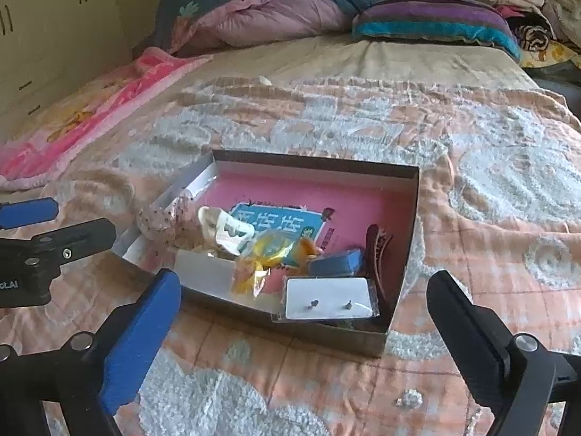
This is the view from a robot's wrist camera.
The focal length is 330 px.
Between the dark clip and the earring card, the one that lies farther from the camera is the dark clip.
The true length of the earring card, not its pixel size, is 70 mm.
